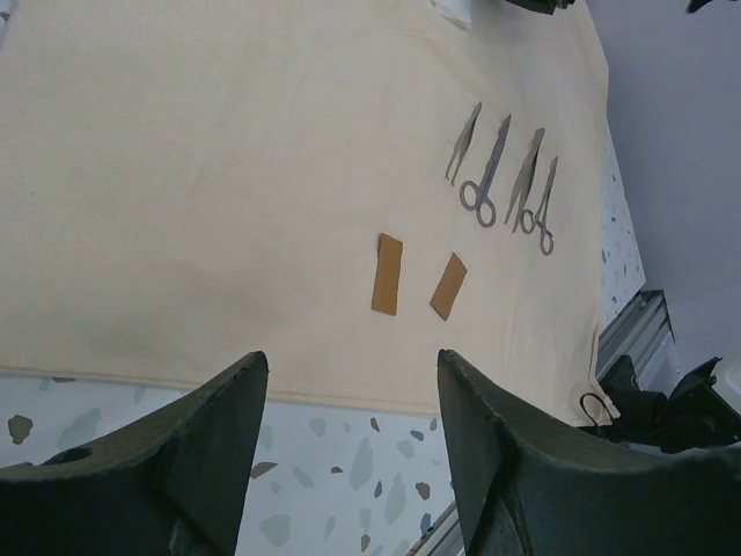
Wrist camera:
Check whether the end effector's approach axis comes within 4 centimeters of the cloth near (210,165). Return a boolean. False
